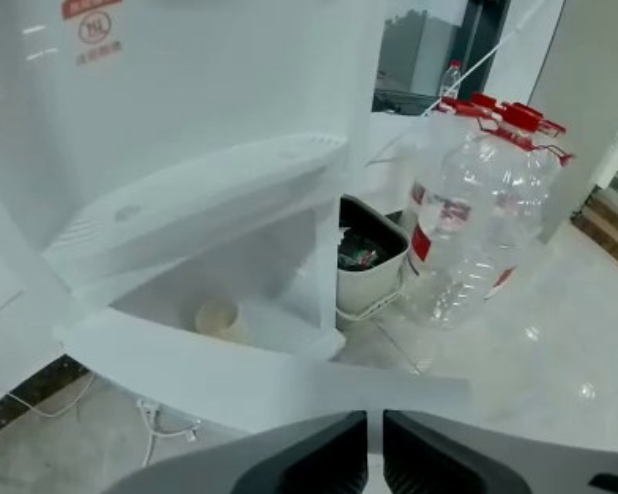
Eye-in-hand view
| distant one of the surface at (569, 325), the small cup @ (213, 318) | the surface at (569, 325) |
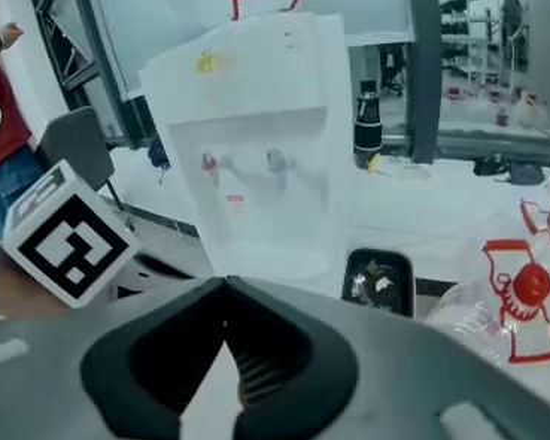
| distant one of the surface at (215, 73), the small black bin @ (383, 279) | the small black bin @ (383, 279) |
